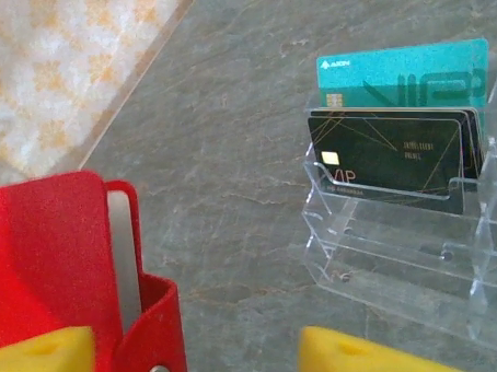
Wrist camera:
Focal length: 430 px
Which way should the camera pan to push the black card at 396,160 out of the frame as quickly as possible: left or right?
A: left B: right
A: left
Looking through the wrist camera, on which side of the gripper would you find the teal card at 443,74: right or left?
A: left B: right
B: right
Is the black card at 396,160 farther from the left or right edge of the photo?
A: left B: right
A: left
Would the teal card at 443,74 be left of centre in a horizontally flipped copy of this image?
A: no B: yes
B: yes
